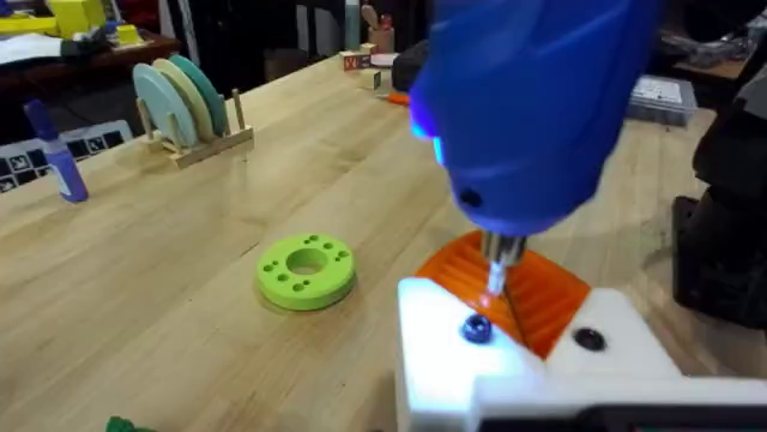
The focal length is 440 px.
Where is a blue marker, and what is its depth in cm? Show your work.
Pixel: (60, 157)
Edges: (33, 99), (78, 200)
Apparent span = √((78 - 33)² + (200 - 99)²) = 111 px
True span ≈ 11.4 cm
Distance from the camera = focal length × true span / apparent span = 440 × 11.4 / 111 = 45.2 cm
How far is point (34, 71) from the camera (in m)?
1.184
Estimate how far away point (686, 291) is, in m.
0.396
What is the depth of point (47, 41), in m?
1.296
